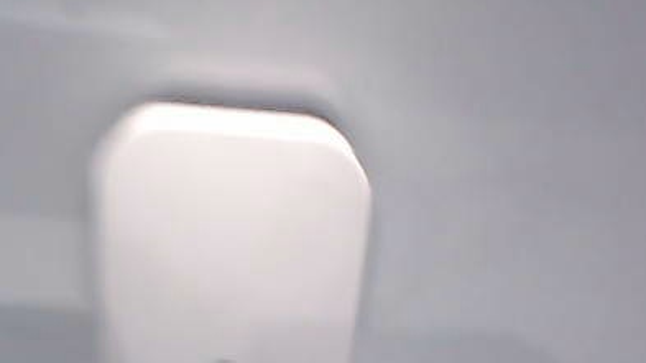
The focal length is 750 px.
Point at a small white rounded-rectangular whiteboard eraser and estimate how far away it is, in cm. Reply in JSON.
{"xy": [234, 212], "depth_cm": 17.8}
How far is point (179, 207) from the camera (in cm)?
17.7
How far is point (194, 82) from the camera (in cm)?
17.8
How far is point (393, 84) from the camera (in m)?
0.18
